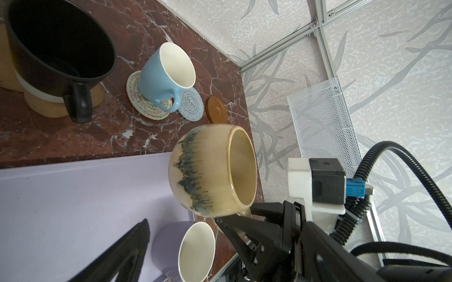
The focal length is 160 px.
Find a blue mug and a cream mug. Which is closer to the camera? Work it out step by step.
Blue mug: pixel (165, 86), depth ≈ 29.3 cm
Cream mug: pixel (212, 169), depth ≈ 14.3 cm
Comparison: 14.3 < 29.3
Answer: cream mug
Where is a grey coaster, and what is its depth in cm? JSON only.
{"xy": [190, 109], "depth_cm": 45.4}
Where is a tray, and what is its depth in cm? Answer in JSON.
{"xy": [71, 207], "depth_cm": 22.2}
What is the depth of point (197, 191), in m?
0.149
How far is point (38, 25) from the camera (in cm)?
18.8
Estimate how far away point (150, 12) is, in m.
0.415
